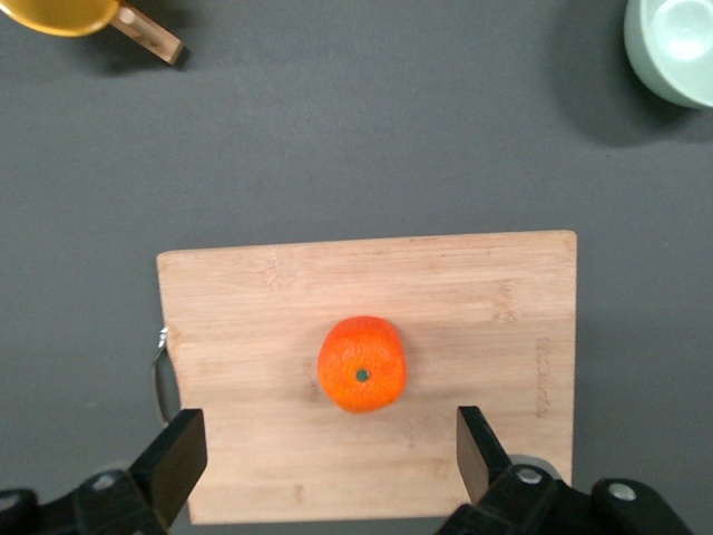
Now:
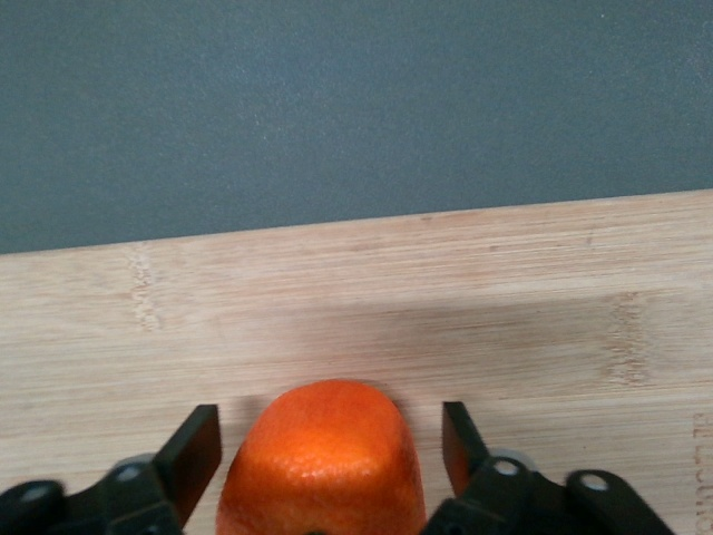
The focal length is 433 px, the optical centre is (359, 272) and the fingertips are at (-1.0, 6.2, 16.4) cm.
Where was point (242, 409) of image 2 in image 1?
[317, 331]
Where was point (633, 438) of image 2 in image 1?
[508, 350]
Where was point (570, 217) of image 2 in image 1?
[479, 242]
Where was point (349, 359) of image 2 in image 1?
[371, 307]
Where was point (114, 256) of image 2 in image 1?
[258, 252]
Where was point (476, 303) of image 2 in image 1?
[434, 281]
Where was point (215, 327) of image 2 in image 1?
[306, 289]
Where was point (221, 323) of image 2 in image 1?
[309, 287]
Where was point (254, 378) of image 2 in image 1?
[324, 315]
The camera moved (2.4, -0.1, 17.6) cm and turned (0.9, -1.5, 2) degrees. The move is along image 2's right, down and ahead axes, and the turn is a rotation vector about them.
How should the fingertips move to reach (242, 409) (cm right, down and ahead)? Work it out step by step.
In image 1: (317, 331)
Lens distortion: small
Corrected for the turn = (317, 331) rotated by (-0.9, 1.5, -2) degrees = (331, 339)
Disparity in x = 331 - 242 = 89 px
Pixels from centre = 331 - 359 = -28 px
Depth = (focal length * move right - pixels from centre * move ahead) / disparity = (433 * 2.4 - (-28) * 17.6) / 89 = (1039.2 - (-492.8)) / 89 = 1532 / 89 = 17.2 cm
Right of the camera = (x - centre x) * depth / focal length = (242 - 359) * 17.2 / 433 = -4.6 cm
Down from the camera = (y - centre y) * depth / focal length = (409 - 272) * 17.2 / 433 = 5.4 cm
Offset = (right, down, depth) - fingertips = (-4.6, 5.4, 17.2) - (-1.0, 6.2, 16.4) = (-3.6, -0.8, 0.8) cm
Would the fingertips close on that exact spot? maybe
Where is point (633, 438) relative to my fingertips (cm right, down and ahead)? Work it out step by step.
In image 1: (508, 350)
Lens distortion: small
Corrected for the turn = (508, 350) rotated by (-0.9, 1.5, -2) degrees = (524, 352)
Disparity in x = 524 - 633 = -109 px
Pixels from centre = 524 - 359 = 165 px
Depth = (focal length * move right - pixels from centre * move ahead) / disparity = (433 * 2.4 - 165 * 17.6) / (-109) = (1039.2 - 2904) / (-109) = -1864.8 / (-109) = 17.1 cm
Right of the camera: about 10.9 cm
Down from the camera: about 6.7 cm
Offset = (right, down, depth) - fingertips = (10.9, 6.7, 17.1) - (-1.0, 6.2, 16.4) = (11.9, 0.5, 0.7) cm
Would the fingertips close on that exact spot? no
